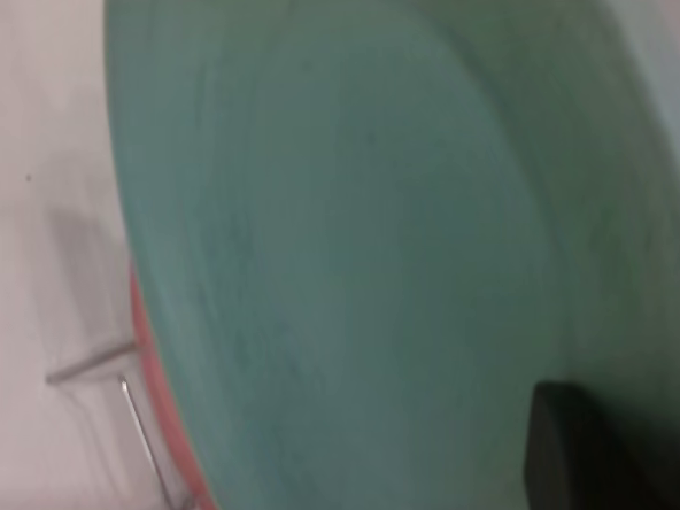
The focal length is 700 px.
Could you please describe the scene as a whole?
A smooth green object with a curved edge, resembling a plate, fills most of the view and appears out of focus. A reddish curved edge shows behind it on the left, near some thin metal rods in front of a pale surface. A dark shape, possibly part of the gripper, intrudes at the lower right.

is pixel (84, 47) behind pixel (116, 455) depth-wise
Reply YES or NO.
YES

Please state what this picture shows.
The picture shows a close, blurry view of a large green, plate-like object with a reddish edge behind it, thin metal wires on a pale surface, and a dark shape in the lower right corner.

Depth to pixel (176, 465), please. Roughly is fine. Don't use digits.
thirty-five centimetres

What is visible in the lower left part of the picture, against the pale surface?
Thin metal wires or rods are visible there.

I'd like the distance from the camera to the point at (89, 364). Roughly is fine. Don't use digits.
thirty-five centimetres

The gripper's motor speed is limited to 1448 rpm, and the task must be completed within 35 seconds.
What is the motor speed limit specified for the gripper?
The motor speed limit is 1448 rpm.

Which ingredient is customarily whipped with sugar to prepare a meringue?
Egg whites

